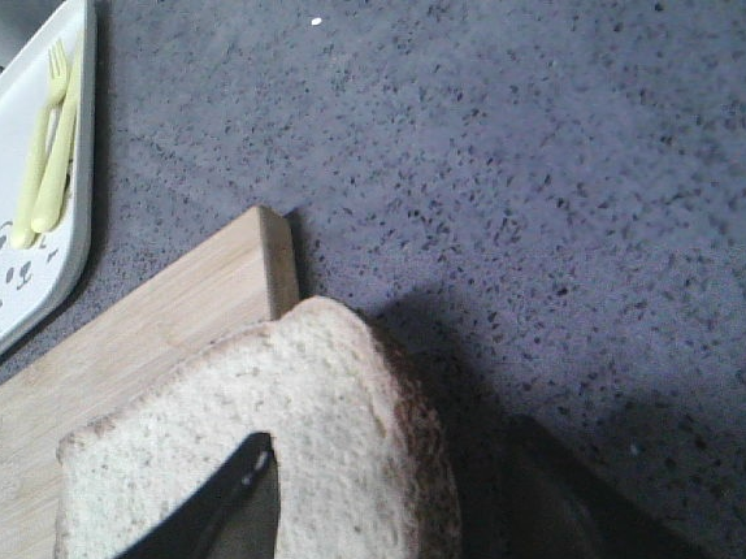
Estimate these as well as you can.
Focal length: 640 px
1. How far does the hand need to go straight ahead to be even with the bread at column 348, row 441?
Roughly 1.2 inches.
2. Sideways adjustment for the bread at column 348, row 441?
Maybe 0.4 inches left.
